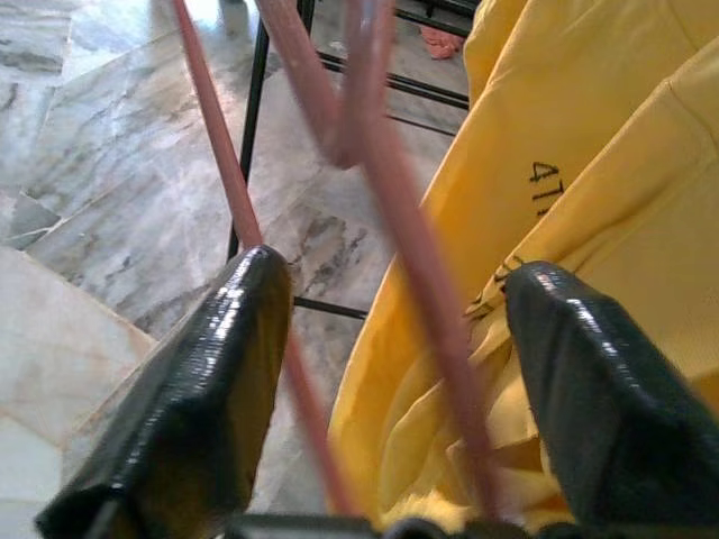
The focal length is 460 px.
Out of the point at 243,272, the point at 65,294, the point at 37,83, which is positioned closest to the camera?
the point at 243,272

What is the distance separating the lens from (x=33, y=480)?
626 mm

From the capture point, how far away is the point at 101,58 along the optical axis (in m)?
1.112

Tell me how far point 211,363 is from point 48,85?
1.243m

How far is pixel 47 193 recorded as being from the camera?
34.38 inches

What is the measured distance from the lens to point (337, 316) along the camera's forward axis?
0.877 m

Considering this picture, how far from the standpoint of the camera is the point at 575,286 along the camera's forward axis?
0.262ft

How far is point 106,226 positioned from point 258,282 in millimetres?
915

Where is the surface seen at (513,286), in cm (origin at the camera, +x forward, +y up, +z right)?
(9.7, -0.5, 3.2)

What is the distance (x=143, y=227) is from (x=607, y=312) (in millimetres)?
937

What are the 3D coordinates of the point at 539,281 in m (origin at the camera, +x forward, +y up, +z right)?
(0.086, -0.003, 0.034)

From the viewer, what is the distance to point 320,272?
0.928 m

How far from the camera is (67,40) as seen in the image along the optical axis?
3.666 feet

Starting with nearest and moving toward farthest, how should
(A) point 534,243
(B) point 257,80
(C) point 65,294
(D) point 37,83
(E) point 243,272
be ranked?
(E) point 243,272, (A) point 534,243, (B) point 257,80, (C) point 65,294, (D) point 37,83

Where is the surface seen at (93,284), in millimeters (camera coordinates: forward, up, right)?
(797, -36, -465)

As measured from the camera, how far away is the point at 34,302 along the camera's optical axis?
75.6cm

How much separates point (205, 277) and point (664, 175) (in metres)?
0.812

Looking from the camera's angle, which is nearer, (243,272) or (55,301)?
(243,272)

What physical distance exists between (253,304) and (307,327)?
788 mm

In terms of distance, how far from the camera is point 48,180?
0.889 meters

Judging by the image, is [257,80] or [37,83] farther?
[37,83]

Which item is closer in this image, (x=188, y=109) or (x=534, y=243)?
(x=534, y=243)

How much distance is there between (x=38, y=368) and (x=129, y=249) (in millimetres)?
248
